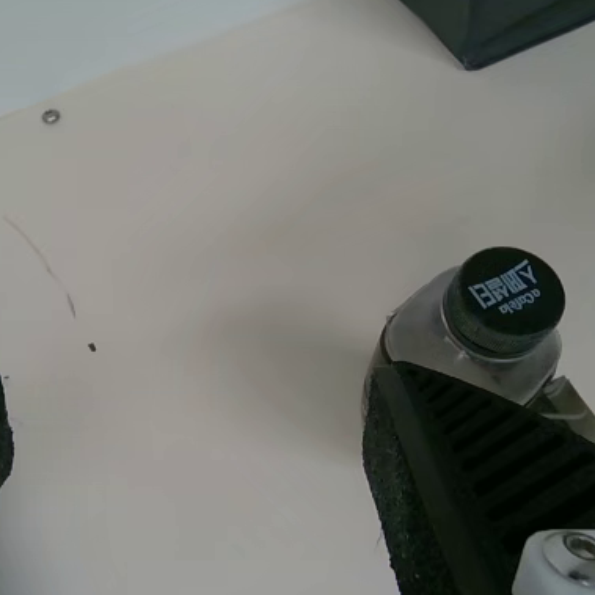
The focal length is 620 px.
**Question:** Is the black cap seen at (504, 299) over 30 millimetres across?
**Answer:** Yep.

**Question:** In this wrist photo, which way must the bottle be shifted sideways to sit at the horizontal centre?
**Answer:** Left.

**Question:** Which way does the black cap seen at (504, 299) need to move, left or right, to be horizontally centred in the photo?
**Answer:** Left.

